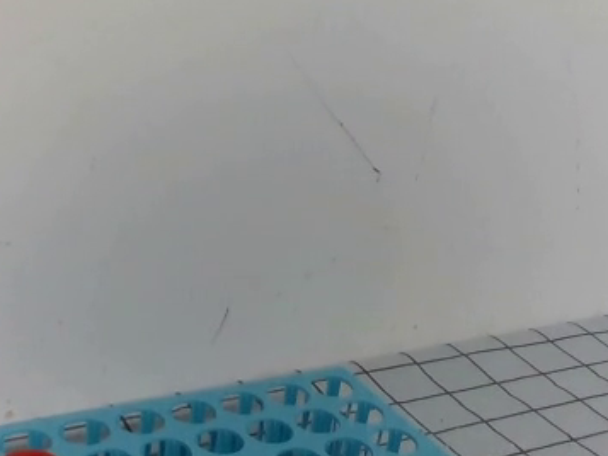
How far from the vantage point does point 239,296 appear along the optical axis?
68.9 centimetres

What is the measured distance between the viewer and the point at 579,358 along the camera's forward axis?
0.842 metres

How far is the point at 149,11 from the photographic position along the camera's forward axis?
0.580 m

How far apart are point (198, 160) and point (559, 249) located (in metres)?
0.357

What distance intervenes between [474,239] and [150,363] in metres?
0.272

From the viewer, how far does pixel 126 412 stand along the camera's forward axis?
0.569 meters

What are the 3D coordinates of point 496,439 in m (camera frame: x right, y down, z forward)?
(0.130, 0.143, 0.691)

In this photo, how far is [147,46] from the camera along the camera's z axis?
0.587m

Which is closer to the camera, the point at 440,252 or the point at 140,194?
the point at 140,194

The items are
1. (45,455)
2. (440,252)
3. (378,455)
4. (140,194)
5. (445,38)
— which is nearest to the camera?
(45,455)

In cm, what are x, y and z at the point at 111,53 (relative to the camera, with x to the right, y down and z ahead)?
(-10.5, -9.5, 57.6)

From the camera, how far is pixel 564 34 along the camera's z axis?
759 mm

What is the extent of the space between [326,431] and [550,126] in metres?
0.322

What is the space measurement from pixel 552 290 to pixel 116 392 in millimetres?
391

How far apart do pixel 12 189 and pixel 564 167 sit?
0.437 m

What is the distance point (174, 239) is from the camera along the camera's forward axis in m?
0.644

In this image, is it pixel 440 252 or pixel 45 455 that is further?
pixel 440 252

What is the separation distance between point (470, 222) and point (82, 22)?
1.128ft

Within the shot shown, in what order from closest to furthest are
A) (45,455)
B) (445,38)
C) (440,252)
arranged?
1. (45,455)
2. (445,38)
3. (440,252)

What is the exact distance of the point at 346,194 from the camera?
705 mm

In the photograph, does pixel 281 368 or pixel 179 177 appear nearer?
pixel 179 177

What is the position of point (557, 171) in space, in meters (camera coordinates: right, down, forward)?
(0.198, -0.044, 0.813)

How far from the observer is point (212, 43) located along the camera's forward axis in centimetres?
60.7
